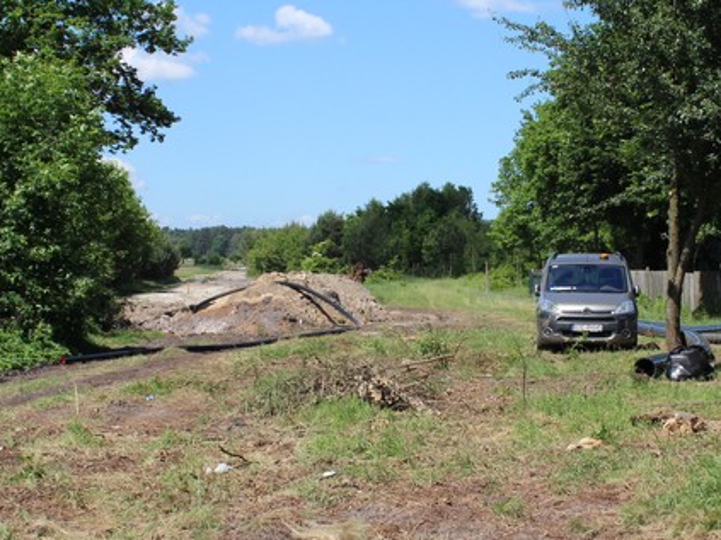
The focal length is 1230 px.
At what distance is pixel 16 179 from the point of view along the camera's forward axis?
2727 centimetres

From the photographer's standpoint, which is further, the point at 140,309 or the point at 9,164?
the point at 140,309

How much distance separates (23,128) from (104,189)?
2.36m

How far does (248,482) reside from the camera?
12379mm

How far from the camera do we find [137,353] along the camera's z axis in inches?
1123

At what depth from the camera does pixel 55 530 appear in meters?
10.7

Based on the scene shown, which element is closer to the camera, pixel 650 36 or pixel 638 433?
pixel 638 433

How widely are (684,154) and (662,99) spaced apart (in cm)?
113

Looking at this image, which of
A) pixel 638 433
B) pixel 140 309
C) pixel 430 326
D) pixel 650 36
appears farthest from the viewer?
pixel 140 309

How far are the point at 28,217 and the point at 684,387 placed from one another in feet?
49.7

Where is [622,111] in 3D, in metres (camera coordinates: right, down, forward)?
(4.20, -2.53, 19.64)

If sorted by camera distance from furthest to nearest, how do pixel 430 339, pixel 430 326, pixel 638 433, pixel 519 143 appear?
pixel 519 143 > pixel 430 326 > pixel 430 339 > pixel 638 433

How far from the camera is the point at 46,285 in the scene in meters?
27.3

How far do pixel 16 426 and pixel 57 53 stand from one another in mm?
21576

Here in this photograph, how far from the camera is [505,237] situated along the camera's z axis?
61.5 metres

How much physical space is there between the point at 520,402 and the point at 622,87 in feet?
19.7

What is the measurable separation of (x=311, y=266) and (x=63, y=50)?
129ft

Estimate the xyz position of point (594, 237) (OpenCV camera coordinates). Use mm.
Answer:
(8467, -1174, 44583)

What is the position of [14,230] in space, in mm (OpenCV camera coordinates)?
(-7398, -840, 26573)

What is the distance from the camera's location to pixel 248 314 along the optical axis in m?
39.7

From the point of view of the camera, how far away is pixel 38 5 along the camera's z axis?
35.9 m

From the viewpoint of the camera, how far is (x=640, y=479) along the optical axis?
1123cm
